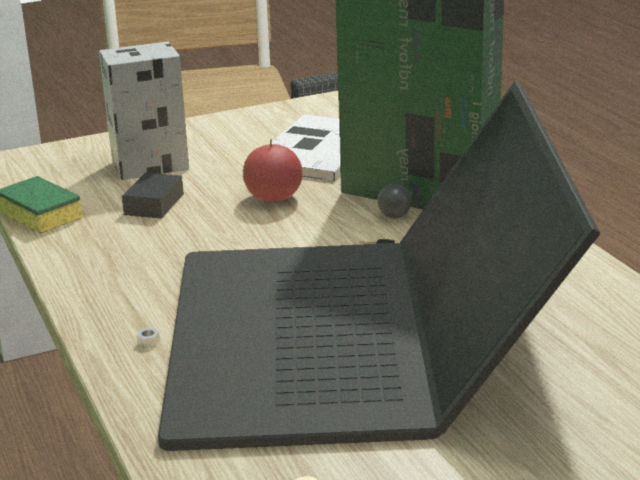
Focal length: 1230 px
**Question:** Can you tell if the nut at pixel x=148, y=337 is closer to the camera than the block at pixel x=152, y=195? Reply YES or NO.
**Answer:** YES

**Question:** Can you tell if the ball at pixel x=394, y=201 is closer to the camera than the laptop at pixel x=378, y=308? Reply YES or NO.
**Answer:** NO

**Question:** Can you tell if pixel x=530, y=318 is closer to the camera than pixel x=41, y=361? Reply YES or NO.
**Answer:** YES

